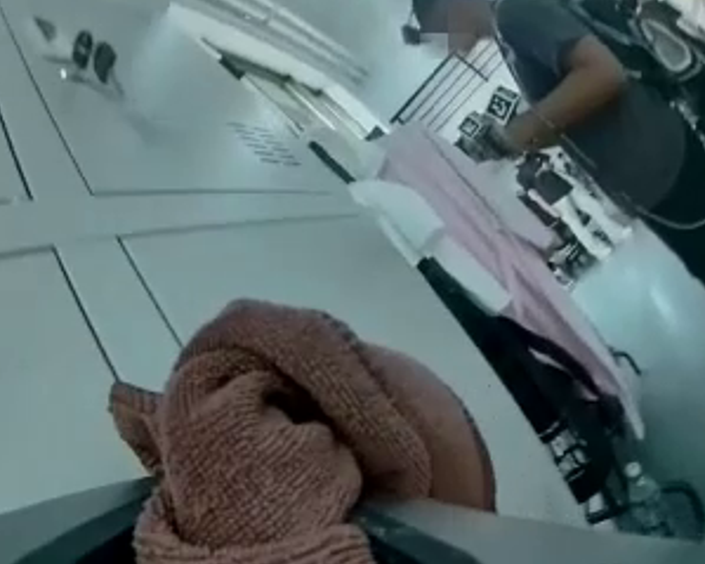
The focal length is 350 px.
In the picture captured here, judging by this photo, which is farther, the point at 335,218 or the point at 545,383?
the point at 545,383

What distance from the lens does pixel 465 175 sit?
0.959m

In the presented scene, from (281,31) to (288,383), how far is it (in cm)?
510.6

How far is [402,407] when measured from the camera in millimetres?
100

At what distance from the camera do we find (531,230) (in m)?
0.896

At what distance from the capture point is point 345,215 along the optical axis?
1.154 feet

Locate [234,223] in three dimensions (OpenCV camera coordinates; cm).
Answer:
(-7.2, -3.8, 21.4)

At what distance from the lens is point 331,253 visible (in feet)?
0.915

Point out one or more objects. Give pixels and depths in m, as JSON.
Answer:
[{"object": "reddish-brown knitted cloth", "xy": [262, 482], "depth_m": 0.064}]

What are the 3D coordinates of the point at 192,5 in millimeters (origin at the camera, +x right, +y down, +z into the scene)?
(-1482, -3039, 3050)

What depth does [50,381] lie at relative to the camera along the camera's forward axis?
0.084 metres

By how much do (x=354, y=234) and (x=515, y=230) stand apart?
0.702 meters

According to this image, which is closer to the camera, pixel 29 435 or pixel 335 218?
pixel 29 435

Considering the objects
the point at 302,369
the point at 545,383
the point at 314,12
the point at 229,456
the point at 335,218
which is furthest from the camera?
the point at 314,12

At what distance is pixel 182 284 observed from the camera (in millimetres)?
153

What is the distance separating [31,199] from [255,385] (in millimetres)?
140

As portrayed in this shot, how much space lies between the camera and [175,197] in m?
0.189

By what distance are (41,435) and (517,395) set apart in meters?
0.875
